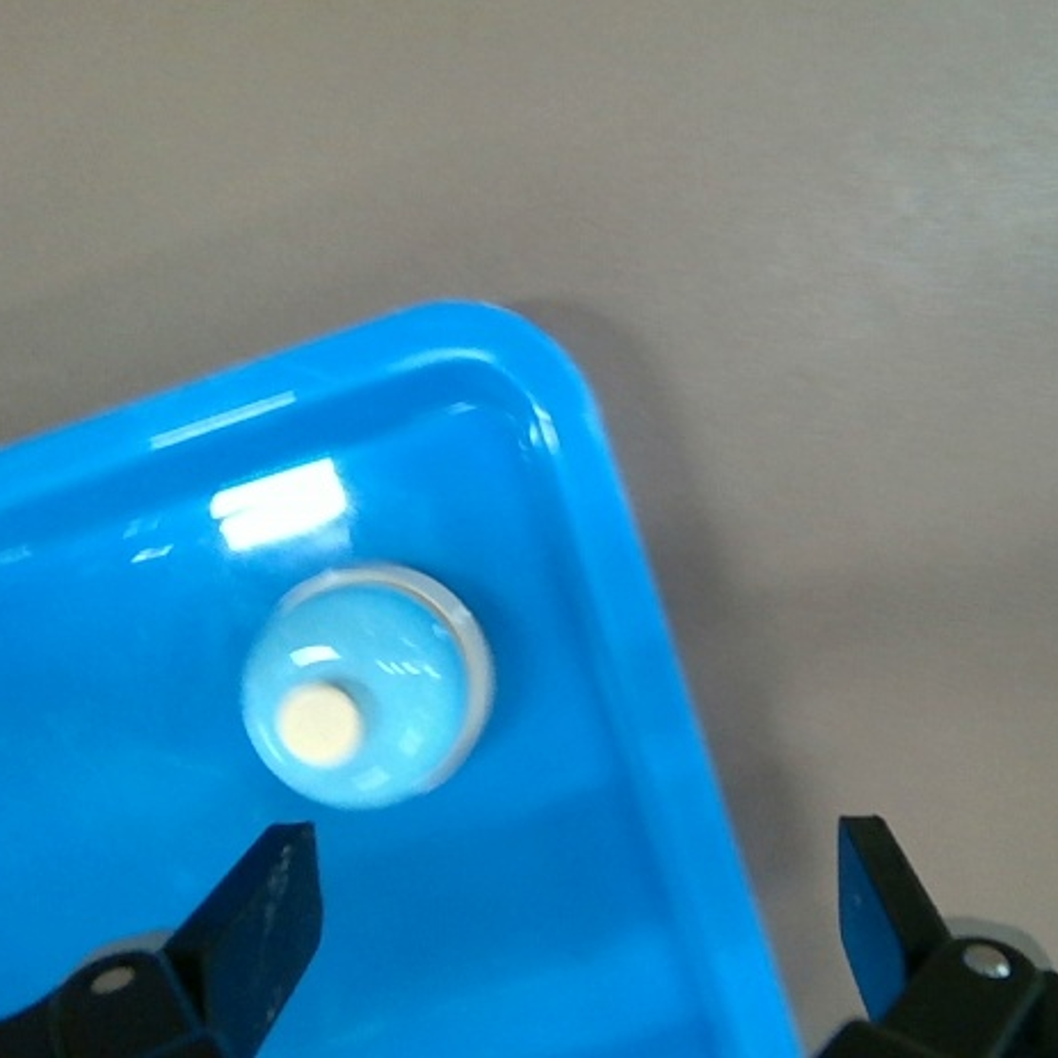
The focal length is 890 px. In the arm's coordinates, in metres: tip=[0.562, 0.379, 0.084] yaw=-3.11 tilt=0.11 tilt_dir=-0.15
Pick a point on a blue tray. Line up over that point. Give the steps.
Blue tray: at (547, 908)
Where the gripper would land: (614, 736)
Offset right in the picture: about -0.024 m
Offset up in the picture: about -0.061 m
Picture right, in the arm's axes = (cos(yaw), sin(yaw)) = (cos(-3.11), sin(-3.11)) = (-1.000, -0.032)
Picture up, in the arm's axes = (-sin(yaw), cos(yaw)) = (0.032, -1.000)
Move = offset right * picture right + offset up * picture up = -0.024 * (-1.000, -0.032) + (-0.061) * (0.032, -1.000) = (0.022, 0.062) m
Target = tip + move = (0.562, 0.379) + (0.022, 0.062) = (0.584, 0.441) m
Distance to move = sqrt(0.022^2 + 0.062^2) = 0.066 m
Lined up before the move (within 0.02 m)? 0.066 >= 0.02, so no
